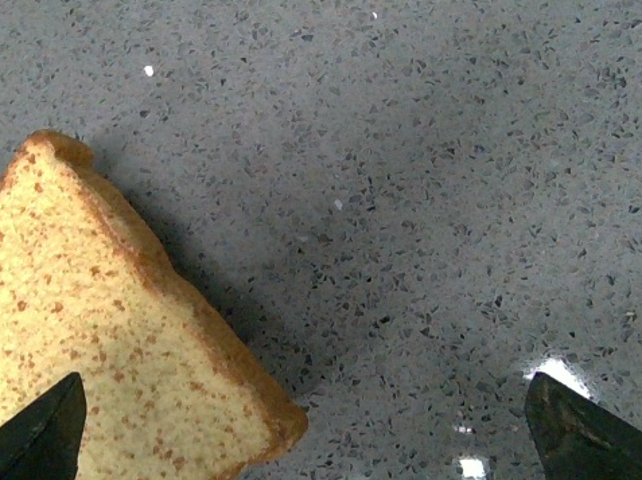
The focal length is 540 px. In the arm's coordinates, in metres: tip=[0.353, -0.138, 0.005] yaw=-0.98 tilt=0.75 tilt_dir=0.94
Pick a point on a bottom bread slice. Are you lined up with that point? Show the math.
Bottom bread slice: at (62, 285)
Going straight down, the gripper lands at: (341, 375)
Error right in the image ~ -0.073 m
Error up in the image ~ 0.025 m
Image right, in the arm's axes = (cos(yaw), sin(yaw)) = (cos(-0.98), sin(-0.98)) = (0.557, -0.830)
Image up, in the arm's axes = (-sin(yaw), cos(yaw)) = (0.830, 0.557)
Move = error right * image right + error up * image up = -0.073 * (0.557, -0.830) + 0.025 * (0.830, 0.557) = (-0.020, 0.075) m
New position = tip + move = (0.353, -0.138) + (-0.020, 0.075) = (0.333, -0.063) m
Length of the move = sqrt((-0.020)**2 + 0.075**2) = 0.078 m
Lined up (within 0.02 m)? 0.078 >= 0.02, so no
